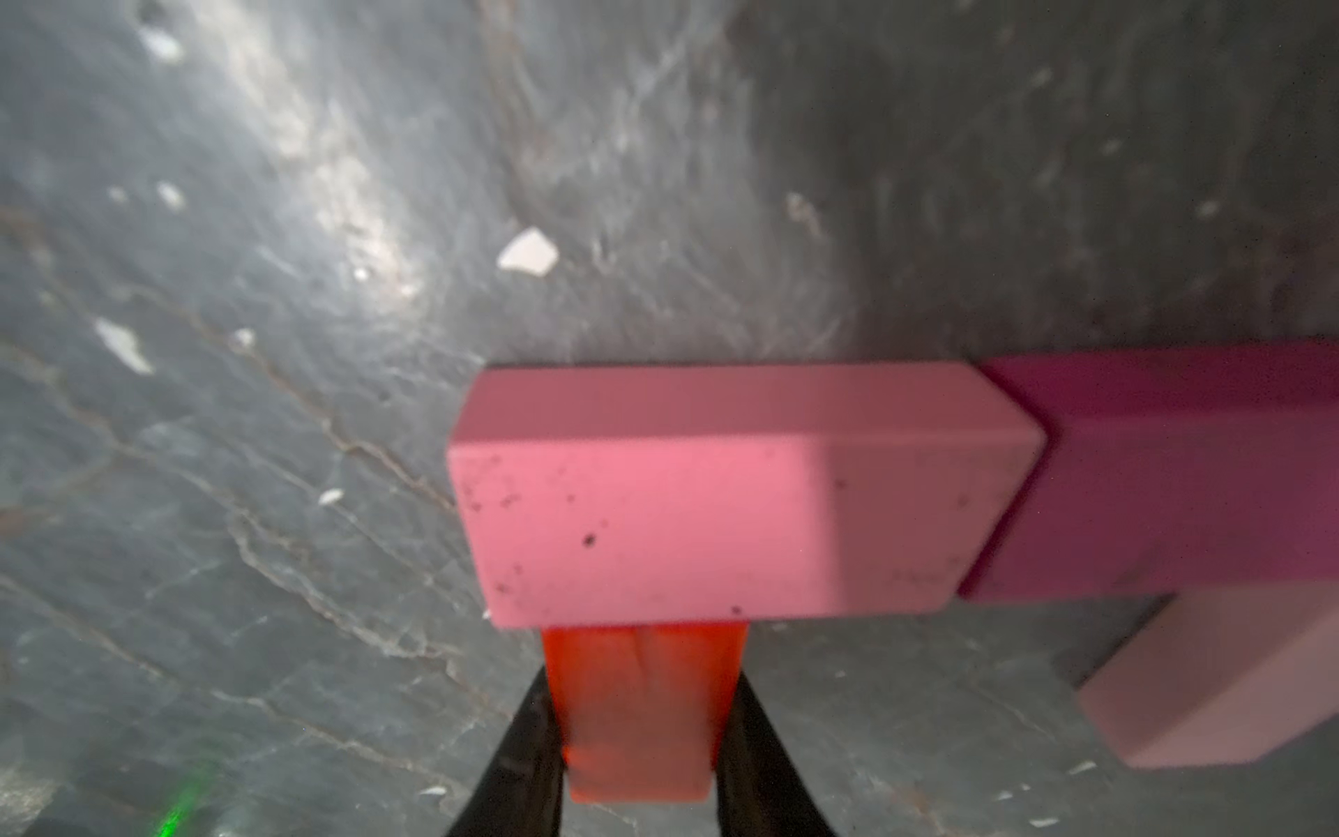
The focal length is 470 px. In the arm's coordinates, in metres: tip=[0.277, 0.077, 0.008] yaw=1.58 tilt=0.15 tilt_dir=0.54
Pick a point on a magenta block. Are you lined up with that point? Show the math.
Magenta block: at (1173, 493)
Going straight down, the gripper lands at: (648, 686)
Error right in the picture: about 0.058 m
Error up in the picture: about 0.059 m
Picture right, in the arm's axes = (cos(yaw), sin(yaw)) = (cos(1.58), sin(1.58)) = (-0.009, 1.000)
Picture up, in the arm's axes = (-sin(yaw), cos(yaw)) = (-1.000, -0.009)
Move = error right * picture right + error up * picture up = 0.058 * (-0.009, 1.000) + 0.059 * (-1.000, -0.009) = (-0.060, 0.057) m
New position = tip + move = (0.277, 0.077) + (-0.060, 0.057) = (0.217, 0.134) m
Length of the move = sqrt((-0.060)^2 + 0.057^2) = 0.083 m
Lined up (within 0.02 m)? 0.083 >= 0.02, so no
